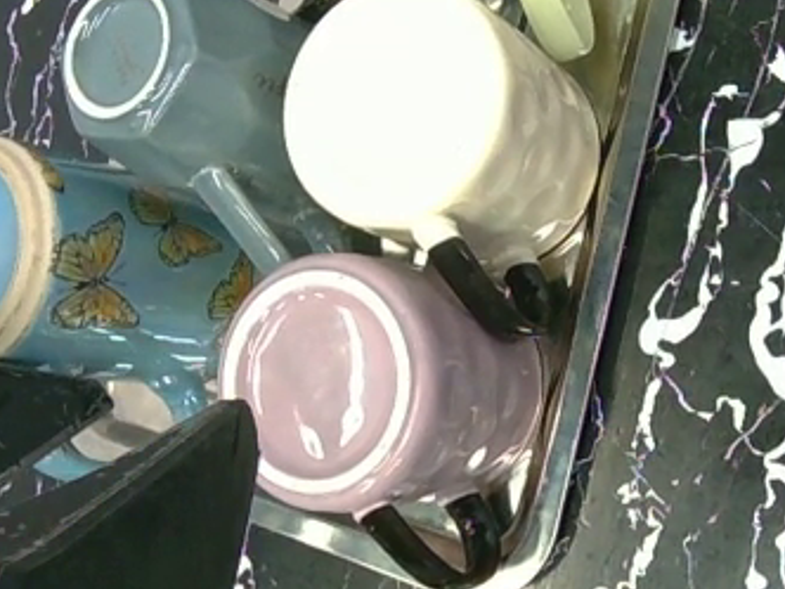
If the camera were pointing due south, would the butterfly mug located at 36,261 be west or east of the cream mug located at 440,136?
1: west 2: east
2
Suppose the photo is turned upside down. Does the cream mug located at 440,136 end up nearer the bottom than the butterfly mug located at 36,261?
1: yes 2: no
1
To set a cup down as far from the butterfly mug located at 36,261 as possible, which side of the image should it go on, right or left?
1: right 2: left
1
Should a hand pushing the lilac mug located at 388,403 toward the gripper rest on its left side, camera's view?
1: no 2: yes
2
